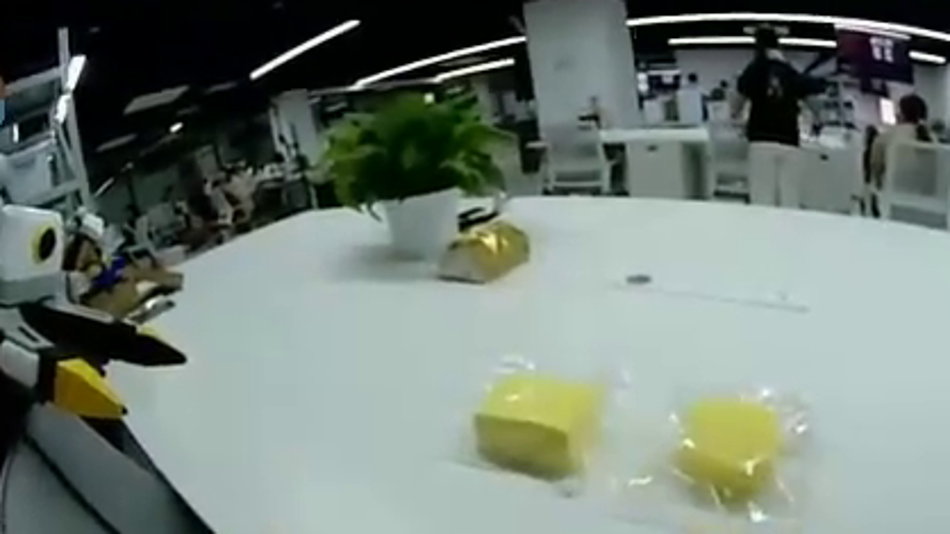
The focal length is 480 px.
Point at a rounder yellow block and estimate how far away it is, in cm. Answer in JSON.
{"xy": [728, 451], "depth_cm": 29.5}
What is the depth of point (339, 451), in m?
0.422
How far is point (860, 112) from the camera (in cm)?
227.0
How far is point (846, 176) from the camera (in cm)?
235.2
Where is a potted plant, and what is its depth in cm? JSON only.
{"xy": [405, 155], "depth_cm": 74.7}
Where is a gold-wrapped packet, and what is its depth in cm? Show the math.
Location: (485, 251)
Edge pixels: (439, 276), (523, 234)
Size in pixels = sqrt((523 - 439)**2 + (276 - 234)**2) = 94 px
Actual size ~ 15.9 cm
Depth = focal length * actual size / size in pixels = 480 * 15.9 / 94 = 81.2 cm
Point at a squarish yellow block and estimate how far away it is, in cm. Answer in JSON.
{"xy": [537, 426], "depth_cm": 36.1}
